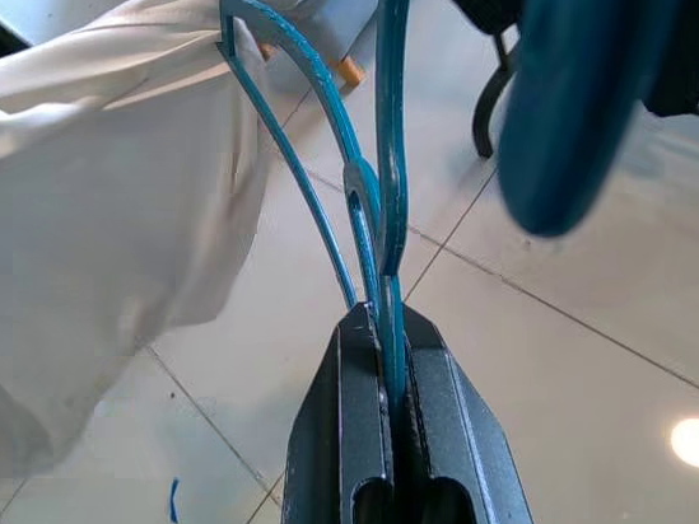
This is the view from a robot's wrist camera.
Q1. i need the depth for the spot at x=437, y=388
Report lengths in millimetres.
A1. 75

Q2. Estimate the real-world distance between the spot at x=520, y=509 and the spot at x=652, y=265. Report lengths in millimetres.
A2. 918

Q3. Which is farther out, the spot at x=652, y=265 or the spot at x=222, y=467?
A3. spot at x=222, y=467

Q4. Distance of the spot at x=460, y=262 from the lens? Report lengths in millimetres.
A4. 943

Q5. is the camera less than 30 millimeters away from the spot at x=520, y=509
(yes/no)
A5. no

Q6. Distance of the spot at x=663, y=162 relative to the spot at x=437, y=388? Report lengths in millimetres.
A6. 999

